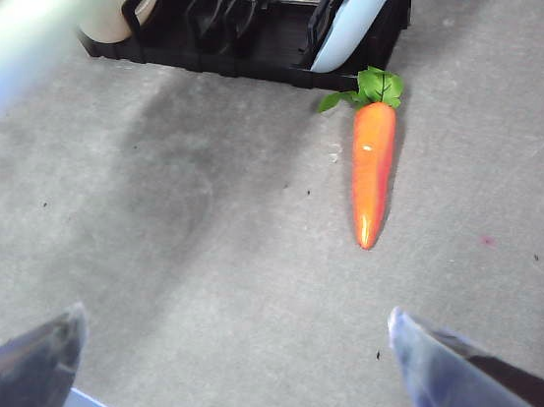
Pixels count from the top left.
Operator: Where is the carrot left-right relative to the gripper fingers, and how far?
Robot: right 0.133m
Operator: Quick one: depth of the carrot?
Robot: 0.429m
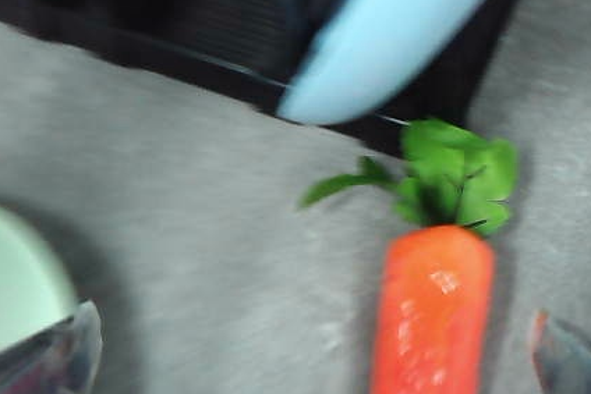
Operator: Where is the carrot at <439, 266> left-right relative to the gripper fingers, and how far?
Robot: right 0.040m
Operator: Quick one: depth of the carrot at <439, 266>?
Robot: 0.205m
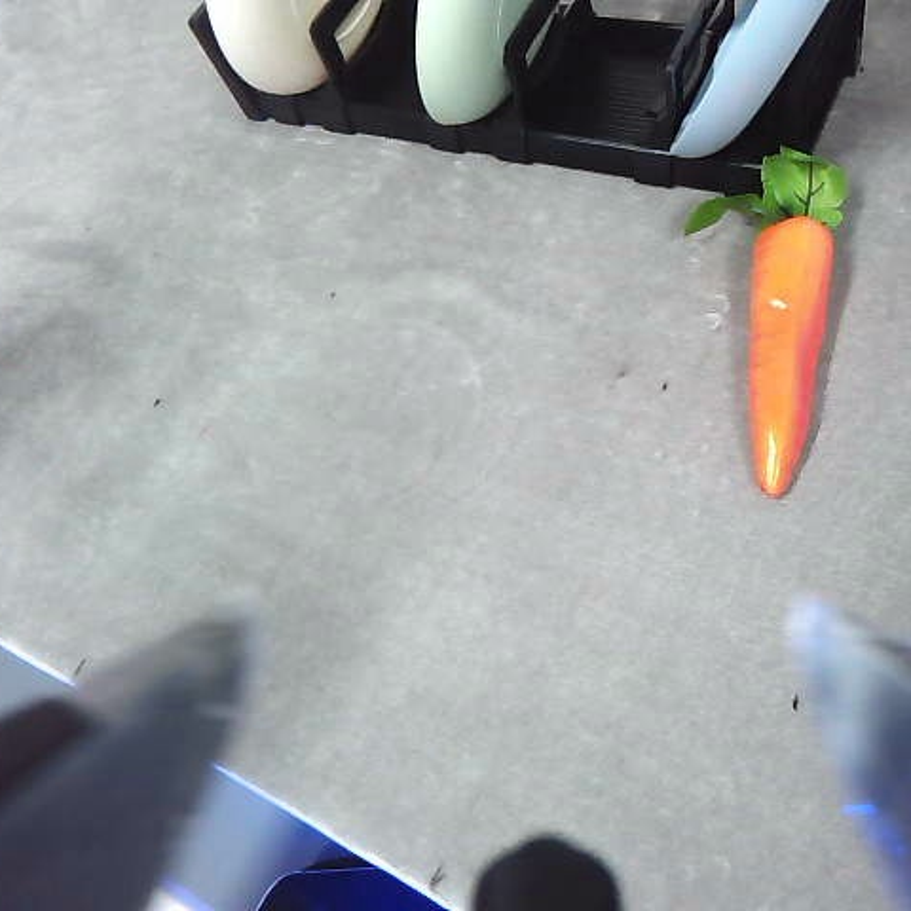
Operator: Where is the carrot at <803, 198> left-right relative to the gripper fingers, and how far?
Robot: right 0.137m
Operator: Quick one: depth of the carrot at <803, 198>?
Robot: 0.432m
